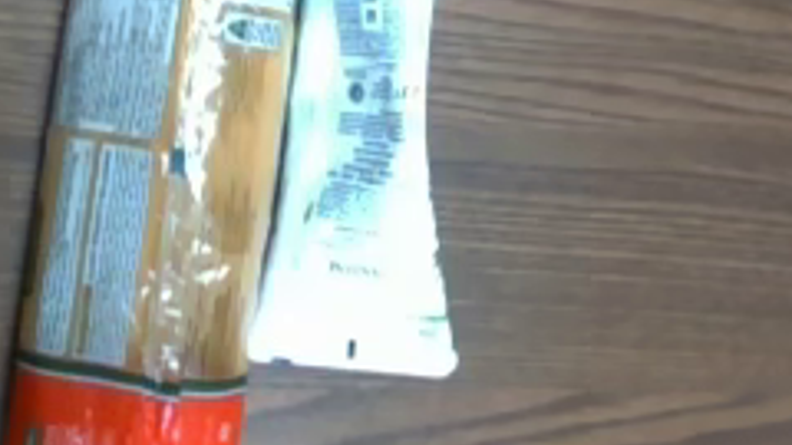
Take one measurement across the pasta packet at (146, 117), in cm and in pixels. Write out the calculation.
Actual size ≈ 7.7 cm
Edges: (55, 105), (278, 136)
Size in the image = sqrt((278 - 55)^2 + (136 - 105)^2) = 225 px
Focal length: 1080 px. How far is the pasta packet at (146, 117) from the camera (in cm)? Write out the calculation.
Depth = focal length * actual size / size in the image = 1080 * 7.7 / 225 = 37.0 cm
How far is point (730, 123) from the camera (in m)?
0.44
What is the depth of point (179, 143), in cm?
36.1
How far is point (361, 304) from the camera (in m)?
0.38
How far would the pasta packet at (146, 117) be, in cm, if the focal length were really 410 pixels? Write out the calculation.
Depth = focal length * actual size / size in the image = 410 * 7.7 / 225 = 14.0 cm
